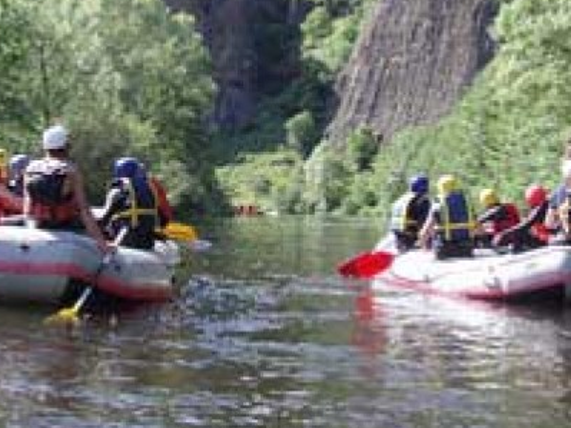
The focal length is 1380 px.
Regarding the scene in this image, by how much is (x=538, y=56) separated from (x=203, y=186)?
8.15 m

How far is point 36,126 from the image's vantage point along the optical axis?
880 inches

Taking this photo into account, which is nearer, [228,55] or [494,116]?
[494,116]

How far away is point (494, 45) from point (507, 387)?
22.7 metres

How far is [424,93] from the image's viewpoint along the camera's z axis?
112ft

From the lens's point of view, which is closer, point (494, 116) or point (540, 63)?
point (540, 63)

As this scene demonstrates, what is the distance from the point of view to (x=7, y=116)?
2176 cm

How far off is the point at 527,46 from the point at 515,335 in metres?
7.47

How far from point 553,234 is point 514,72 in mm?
5326

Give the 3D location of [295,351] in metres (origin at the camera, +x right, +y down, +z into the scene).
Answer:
(0.06, 0.80, 8.09)

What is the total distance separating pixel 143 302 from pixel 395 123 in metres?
22.2

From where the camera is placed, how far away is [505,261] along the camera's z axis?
10.9 metres

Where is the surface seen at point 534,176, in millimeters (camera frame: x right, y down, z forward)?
(2503, -376, 13931)

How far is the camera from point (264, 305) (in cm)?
1050

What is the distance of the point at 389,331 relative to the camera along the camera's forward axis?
9049 millimetres

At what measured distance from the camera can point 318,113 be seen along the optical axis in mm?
32955

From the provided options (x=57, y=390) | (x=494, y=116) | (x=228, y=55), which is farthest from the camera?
(x=228, y=55)

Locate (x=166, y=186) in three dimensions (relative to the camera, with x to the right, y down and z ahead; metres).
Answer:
(-2.01, -0.46, 23.27)

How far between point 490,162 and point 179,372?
1002cm

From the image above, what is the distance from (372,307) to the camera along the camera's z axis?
10674 millimetres

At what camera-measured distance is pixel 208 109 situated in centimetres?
3000

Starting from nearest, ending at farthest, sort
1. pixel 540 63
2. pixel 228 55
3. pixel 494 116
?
pixel 540 63 → pixel 494 116 → pixel 228 55

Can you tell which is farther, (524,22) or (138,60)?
(138,60)
